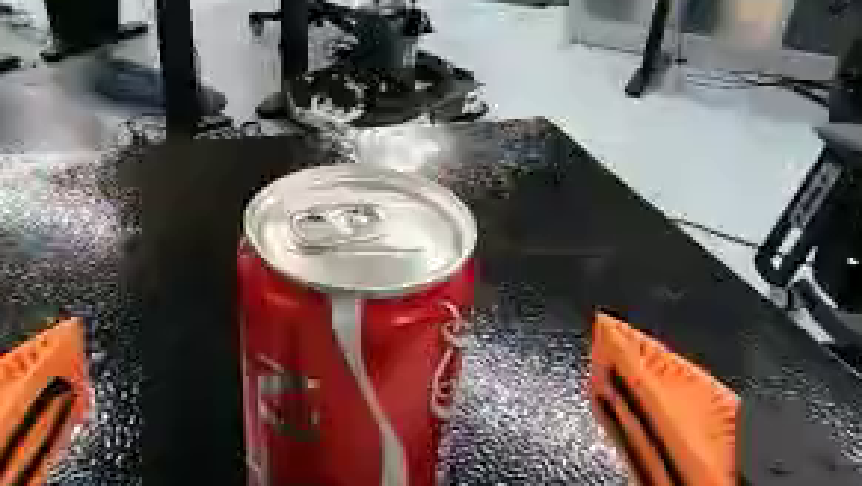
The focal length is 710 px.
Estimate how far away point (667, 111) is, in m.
2.731
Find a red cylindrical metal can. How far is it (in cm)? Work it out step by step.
Location: (351, 416)
Endpoints: (241, 376), (457, 376)
Apparent span = 457 - 241 = 216 px
Actual span ≈ 5.0 cm
Depth = focal length * actual span / apparent span = 710 * 5.0 / 216 = 16.4 cm
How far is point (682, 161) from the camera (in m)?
2.337
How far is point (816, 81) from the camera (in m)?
2.999
